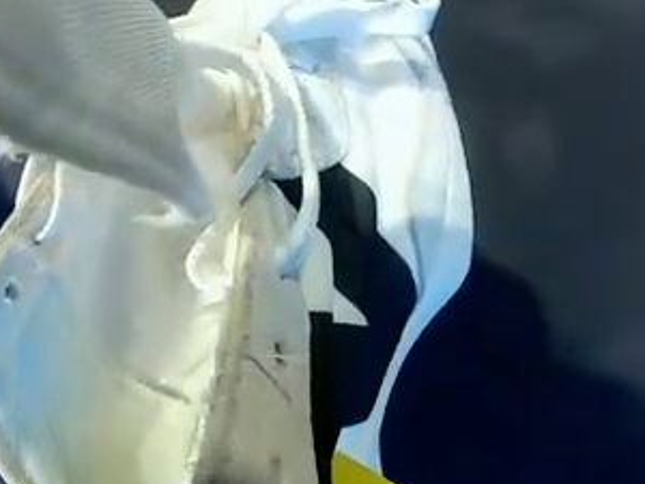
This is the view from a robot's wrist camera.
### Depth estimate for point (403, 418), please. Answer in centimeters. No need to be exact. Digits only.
20

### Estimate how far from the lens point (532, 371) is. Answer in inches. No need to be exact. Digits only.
7

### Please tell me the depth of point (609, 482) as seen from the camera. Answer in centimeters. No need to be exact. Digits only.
17

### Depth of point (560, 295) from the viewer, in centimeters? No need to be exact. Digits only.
19

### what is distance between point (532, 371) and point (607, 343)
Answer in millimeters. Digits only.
42

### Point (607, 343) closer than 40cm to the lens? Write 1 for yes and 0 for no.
1

